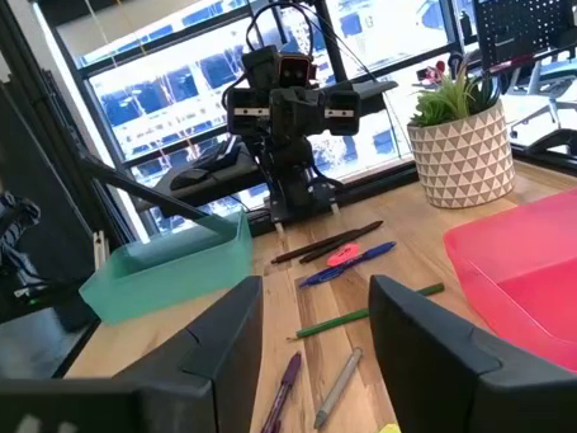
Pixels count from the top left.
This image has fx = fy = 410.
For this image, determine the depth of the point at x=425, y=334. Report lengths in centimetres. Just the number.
7.5
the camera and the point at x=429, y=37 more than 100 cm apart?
yep
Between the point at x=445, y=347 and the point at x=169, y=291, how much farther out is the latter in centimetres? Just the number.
54.2
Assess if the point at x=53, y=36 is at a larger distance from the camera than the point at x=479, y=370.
yep
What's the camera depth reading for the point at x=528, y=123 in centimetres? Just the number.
322.1
